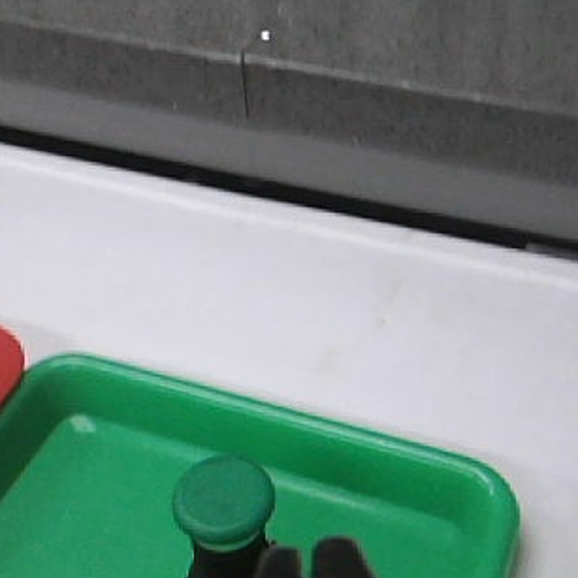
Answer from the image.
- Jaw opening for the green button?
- approx. 3.6 centimeters
